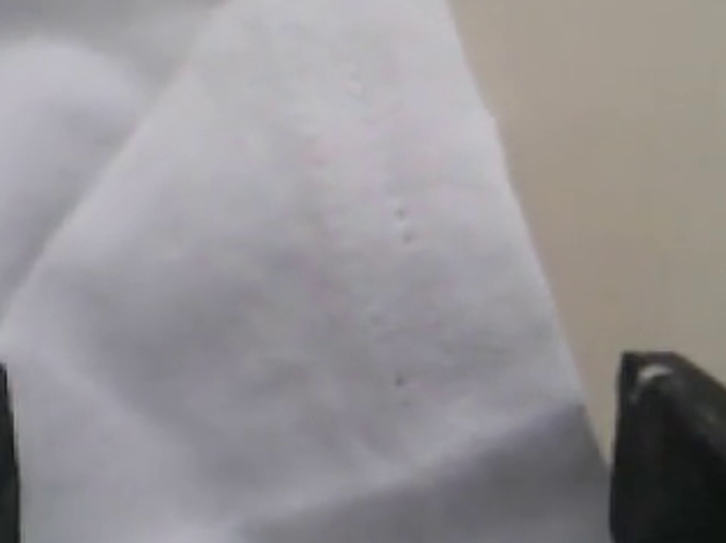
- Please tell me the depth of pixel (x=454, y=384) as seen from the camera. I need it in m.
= 0.132
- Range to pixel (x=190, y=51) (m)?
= 0.129
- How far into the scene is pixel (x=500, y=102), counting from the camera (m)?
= 0.137
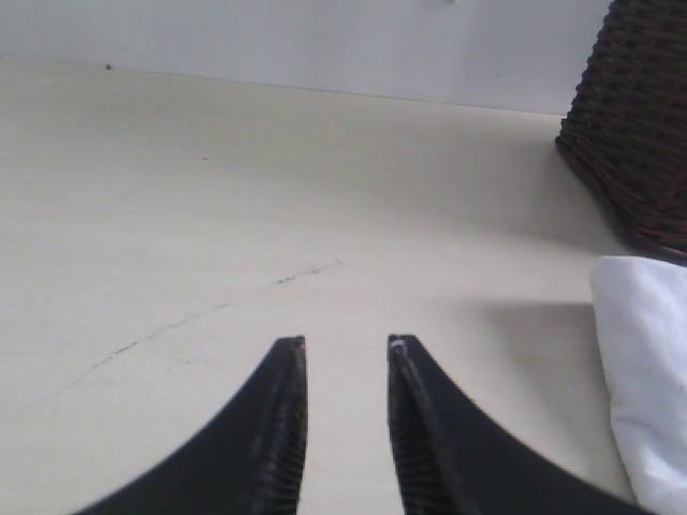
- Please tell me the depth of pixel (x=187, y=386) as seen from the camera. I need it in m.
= 0.298
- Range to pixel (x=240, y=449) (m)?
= 0.074
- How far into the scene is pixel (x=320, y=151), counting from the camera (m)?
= 0.530
